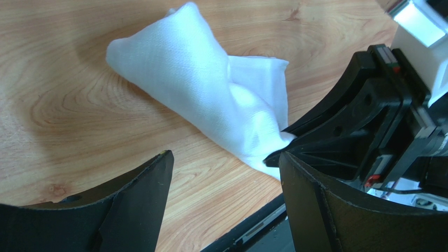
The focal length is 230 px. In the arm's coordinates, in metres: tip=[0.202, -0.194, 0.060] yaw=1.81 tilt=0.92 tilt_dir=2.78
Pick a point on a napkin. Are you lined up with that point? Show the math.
Napkin: pixel (210, 89)
Where the gripper would land if lowered vertically: (187, 141)
Gap right in the picture ≈ -0.006 m, after correcting for the viewing angle (in raw pixels, the point is right of the landing spot)
Gap up in the picture ≈ 0.044 m
Picture right, in the arm's axes = (cos(yaw), sin(yaw)) = (cos(1.81), sin(1.81)) = (-0.237, 0.972)
Picture up, in the arm's axes = (-sin(yaw), cos(yaw)) = (-0.972, -0.237)
Move = gap right × picture right + gap up × picture up = -0.006 × (-0.237, 0.972) + 0.044 × (-0.972, -0.237) = (-0.041, -0.016) m
New position = tip + move = (0.202, -0.194) + (-0.041, -0.016) = (0.161, -0.210) m
Length of the move = √((-0.041)² + (-0.016)²) = 0.044 m
Lined up (within 0.02 m)? 0.044 ≥ 0.02, so no
